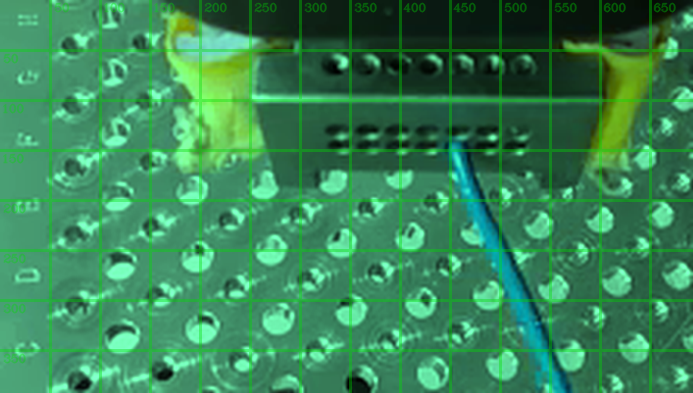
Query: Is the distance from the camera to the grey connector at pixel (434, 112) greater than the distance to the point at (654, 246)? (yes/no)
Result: no
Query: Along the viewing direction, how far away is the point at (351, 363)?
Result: Estimated at 26.5 cm.
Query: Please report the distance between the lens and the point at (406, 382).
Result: Looks like 26.1 cm.
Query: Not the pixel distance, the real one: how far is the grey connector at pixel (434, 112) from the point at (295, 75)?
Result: It's about 1.7 cm.
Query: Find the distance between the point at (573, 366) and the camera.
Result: Roughly 26.4 cm from the viewpoint.
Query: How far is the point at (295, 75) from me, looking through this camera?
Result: Somewhere near 11.0 cm.
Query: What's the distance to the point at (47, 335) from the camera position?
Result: Depth: 26.9 cm.
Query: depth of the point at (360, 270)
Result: Close to 28.1 cm.
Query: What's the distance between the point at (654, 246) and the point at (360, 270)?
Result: Best guess: 9.0 cm.
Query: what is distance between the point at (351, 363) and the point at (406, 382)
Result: approx 1.7 cm
